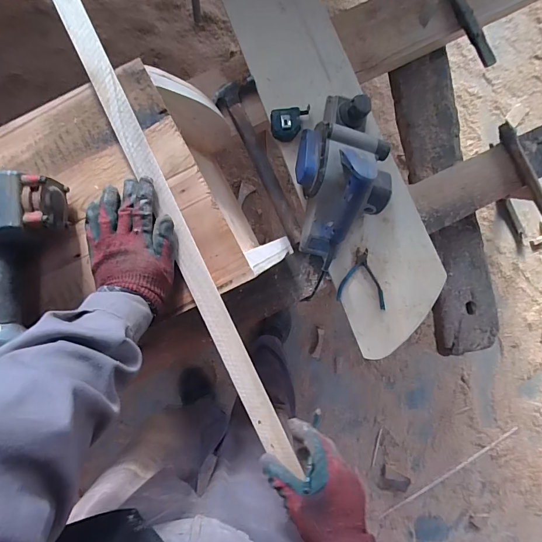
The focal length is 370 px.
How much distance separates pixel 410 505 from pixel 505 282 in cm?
89.2

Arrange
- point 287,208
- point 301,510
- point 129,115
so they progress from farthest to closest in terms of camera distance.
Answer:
point 287,208
point 129,115
point 301,510

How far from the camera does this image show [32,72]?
4.089 feet

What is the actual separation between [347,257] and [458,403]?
94.1 centimetres

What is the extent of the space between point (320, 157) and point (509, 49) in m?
1.343

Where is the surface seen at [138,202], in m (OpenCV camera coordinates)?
(-0.170, -0.088, 0.470)

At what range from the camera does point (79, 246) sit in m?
0.501

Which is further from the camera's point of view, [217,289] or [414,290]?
[414,290]

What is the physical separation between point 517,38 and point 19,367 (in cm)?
197.0

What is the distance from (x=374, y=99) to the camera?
137.3 centimetres

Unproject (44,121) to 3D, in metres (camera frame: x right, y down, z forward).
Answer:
(-0.312, -0.205, 0.504)

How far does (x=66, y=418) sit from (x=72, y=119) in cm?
41.8

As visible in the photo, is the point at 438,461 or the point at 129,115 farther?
the point at 438,461

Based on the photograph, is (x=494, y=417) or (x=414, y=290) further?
(x=494, y=417)

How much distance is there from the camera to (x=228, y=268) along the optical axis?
0.511 metres

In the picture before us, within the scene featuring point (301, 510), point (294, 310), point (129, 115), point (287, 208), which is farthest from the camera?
point (294, 310)

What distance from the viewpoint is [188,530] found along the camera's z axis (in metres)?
0.403

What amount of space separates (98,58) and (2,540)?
0.537 meters

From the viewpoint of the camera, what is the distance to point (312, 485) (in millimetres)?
434

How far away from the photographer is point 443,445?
134.4 cm

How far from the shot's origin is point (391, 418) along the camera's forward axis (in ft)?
4.379

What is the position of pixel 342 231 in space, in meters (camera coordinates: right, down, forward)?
(0.130, -0.072, 0.668)

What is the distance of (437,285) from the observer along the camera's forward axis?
79.7cm
